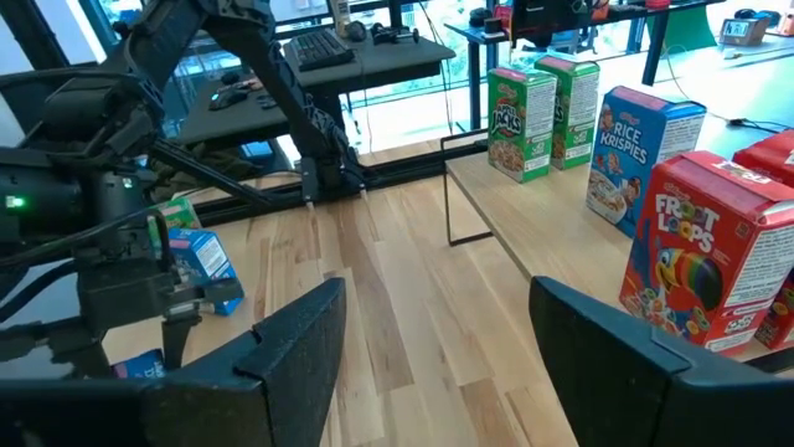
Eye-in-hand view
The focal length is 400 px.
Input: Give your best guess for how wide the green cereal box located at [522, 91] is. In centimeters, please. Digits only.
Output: 7.5
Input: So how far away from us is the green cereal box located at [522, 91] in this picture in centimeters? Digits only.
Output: 43.0
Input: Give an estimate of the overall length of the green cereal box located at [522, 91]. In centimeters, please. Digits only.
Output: 12.5
